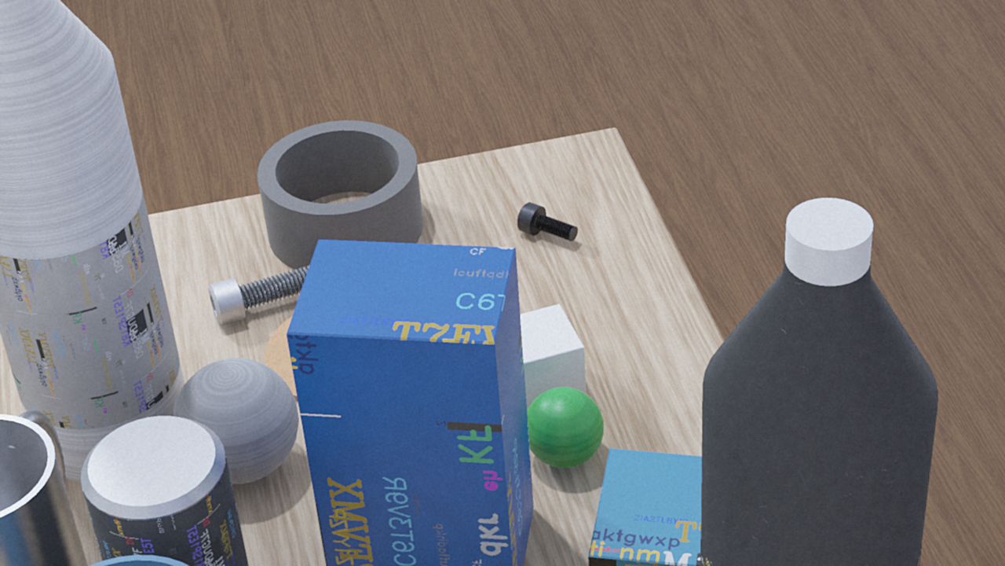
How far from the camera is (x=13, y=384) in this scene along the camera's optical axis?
1.106 m

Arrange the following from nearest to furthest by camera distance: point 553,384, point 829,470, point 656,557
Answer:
point 829,470, point 656,557, point 553,384

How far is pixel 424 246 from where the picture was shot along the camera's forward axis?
2.951 ft

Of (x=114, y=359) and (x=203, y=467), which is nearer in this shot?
(x=203, y=467)

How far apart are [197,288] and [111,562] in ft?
1.133

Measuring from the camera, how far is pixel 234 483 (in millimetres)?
1019

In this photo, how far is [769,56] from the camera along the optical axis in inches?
101.12

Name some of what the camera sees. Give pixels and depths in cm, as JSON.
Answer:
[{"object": "mug", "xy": [46, 507], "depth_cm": 88.6}]

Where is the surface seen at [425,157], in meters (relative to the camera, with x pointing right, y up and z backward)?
(-0.097, 0.159, -2.435)

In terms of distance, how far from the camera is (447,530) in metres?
0.925

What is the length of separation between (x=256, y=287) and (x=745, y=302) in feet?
3.704

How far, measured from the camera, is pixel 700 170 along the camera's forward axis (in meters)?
2.378

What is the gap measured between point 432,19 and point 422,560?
1.822 metres

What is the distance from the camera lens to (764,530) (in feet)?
2.363

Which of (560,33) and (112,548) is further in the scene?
(560,33)

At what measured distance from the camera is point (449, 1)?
8.938ft

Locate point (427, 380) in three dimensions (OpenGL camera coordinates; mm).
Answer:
(-34, -44, -863)

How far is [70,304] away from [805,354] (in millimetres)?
427
